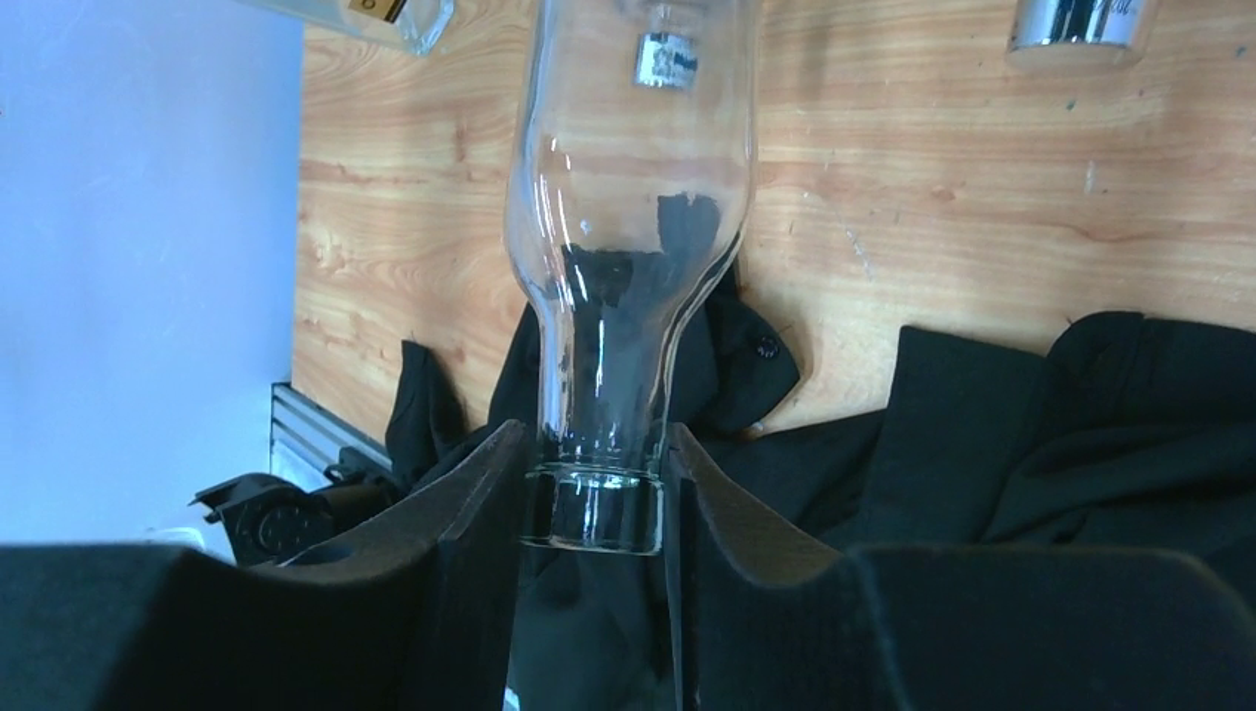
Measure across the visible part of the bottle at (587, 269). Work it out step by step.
Actual size ~ 4.2 cm
Edge pixels: (513, 265), (717, 278)
Size in pixels = sqrt((717 - 513)**2 + (278 - 265)**2) = 204 px
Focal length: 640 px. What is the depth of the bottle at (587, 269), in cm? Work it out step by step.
Distance from the camera = focal length * actual size / size in pixels = 640 * 4.2 / 204 = 13.2 cm
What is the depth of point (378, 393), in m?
0.617
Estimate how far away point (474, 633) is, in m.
0.092
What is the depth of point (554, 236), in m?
0.122
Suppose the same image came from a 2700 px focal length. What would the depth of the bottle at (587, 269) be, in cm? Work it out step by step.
Distance from the camera = focal length * actual size / size in pixels = 2700 * 4.2 / 204 = 55.6 cm
